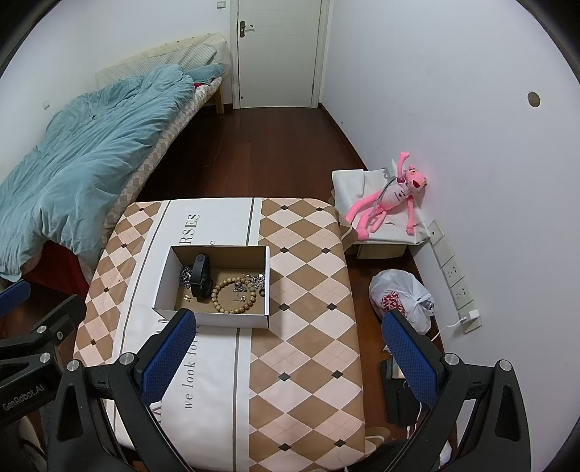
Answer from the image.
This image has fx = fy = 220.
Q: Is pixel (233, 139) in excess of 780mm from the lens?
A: yes
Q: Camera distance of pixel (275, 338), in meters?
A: about 0.34m
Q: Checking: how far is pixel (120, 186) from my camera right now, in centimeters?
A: about 54cm
